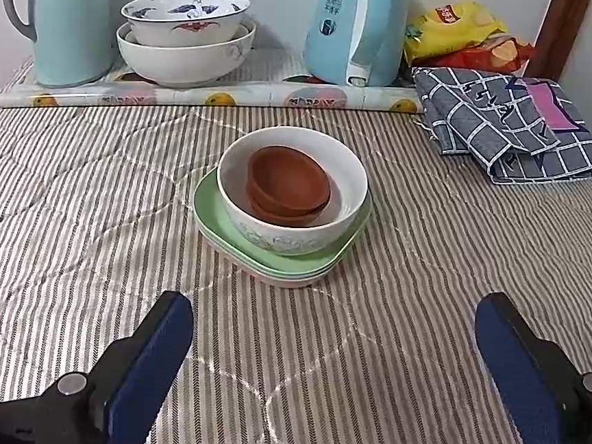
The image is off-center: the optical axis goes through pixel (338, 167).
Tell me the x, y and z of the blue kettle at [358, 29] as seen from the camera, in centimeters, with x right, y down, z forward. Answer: 3.2, -20.4, 52.6
